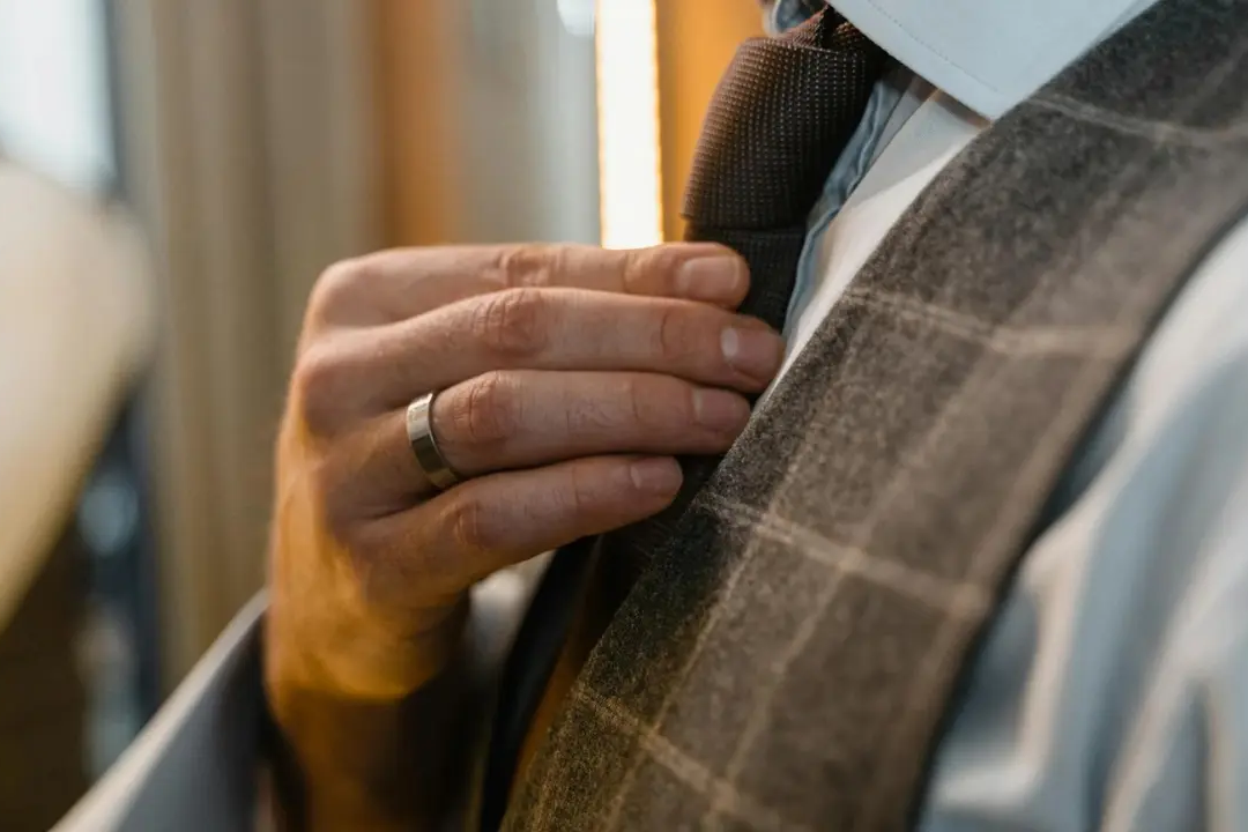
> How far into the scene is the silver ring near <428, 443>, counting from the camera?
about 33.0 cm
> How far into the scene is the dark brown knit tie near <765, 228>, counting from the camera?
about 33.9 cm
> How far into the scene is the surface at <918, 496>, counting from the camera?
about 25.4 cm
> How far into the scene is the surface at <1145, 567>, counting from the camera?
about 23.8 cm
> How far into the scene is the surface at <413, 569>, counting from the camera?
about 33.8 cm
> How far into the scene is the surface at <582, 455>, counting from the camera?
about 31.9 cm
